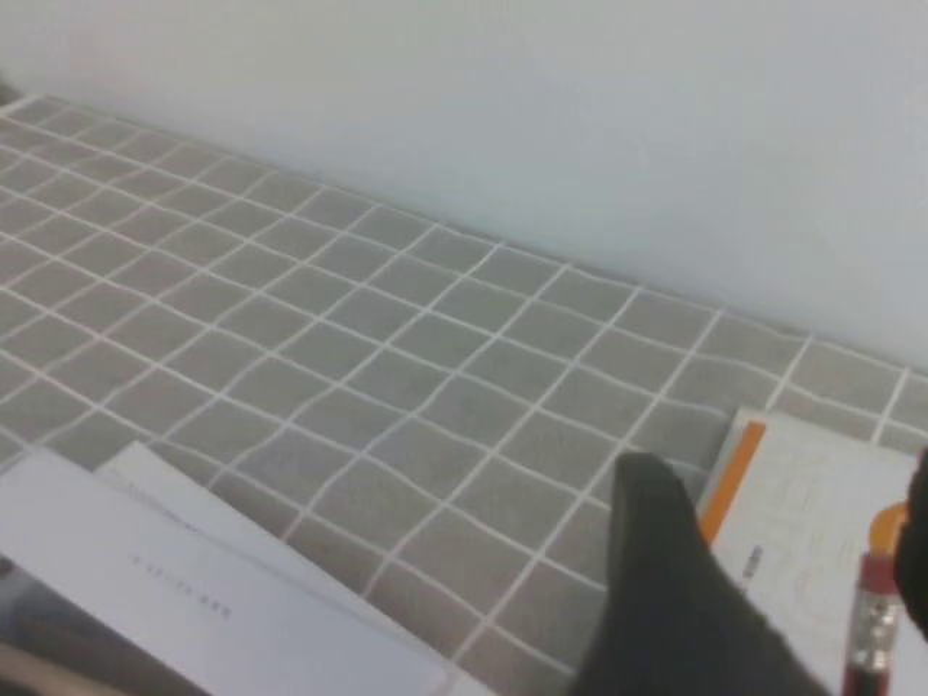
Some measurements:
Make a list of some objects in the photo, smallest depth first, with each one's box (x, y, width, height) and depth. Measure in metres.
1. white box: [0, 451, 451, 245]; 0.311 m
2. white and orange box: [699, 410, 229, 286]; 0.359 m

